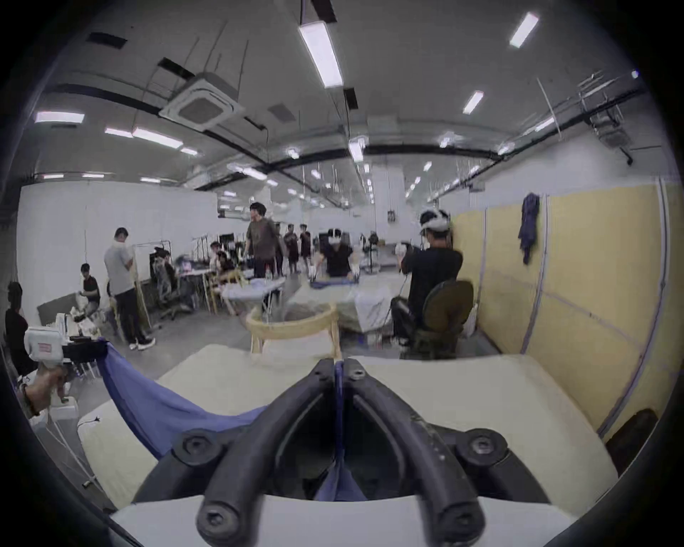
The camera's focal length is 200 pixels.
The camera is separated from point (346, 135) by 5.15m.
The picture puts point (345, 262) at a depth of 3.22m.
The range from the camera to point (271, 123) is 5.32m.
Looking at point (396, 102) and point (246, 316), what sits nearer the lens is point (246, 316).
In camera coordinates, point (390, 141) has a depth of 5.53m.
